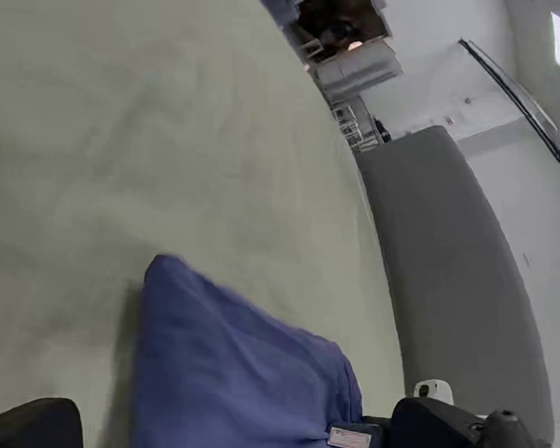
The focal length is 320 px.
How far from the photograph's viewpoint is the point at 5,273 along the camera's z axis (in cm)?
9.2

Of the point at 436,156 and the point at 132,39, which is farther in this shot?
the point at 436,156

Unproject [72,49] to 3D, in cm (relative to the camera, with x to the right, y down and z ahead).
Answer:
(-13.2, -12.2, 16.2)

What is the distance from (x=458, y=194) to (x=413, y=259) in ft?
1.165

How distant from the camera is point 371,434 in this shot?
0.820 feet

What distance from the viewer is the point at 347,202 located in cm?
86.2

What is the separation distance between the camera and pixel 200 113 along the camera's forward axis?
288 millimetres

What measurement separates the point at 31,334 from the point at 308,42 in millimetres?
8129

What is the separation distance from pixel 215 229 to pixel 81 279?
4.98 inches

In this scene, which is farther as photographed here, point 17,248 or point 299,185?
point 299,185

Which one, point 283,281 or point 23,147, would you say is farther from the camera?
point 283,281

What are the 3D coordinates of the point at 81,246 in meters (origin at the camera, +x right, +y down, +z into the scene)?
(-0.094, 0.010, 0.131)

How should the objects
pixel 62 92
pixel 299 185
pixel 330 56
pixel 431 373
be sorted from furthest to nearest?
pixel 330 56 → pixel 431 373 → pixel 299 185 → pixel 62 92

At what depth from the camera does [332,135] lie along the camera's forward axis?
1.086 metres

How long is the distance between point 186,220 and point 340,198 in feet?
2.042

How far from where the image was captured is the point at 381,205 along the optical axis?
1413 mm

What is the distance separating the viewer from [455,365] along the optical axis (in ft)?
2.921

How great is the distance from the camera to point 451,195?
1247 mm

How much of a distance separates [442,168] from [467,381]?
0.911m

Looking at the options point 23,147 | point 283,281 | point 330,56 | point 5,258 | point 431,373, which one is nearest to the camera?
point 5,258

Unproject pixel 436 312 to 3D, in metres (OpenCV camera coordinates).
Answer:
(0.561, 0.299, 1.025)

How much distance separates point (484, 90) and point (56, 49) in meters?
9.781

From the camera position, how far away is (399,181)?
4.705 ft
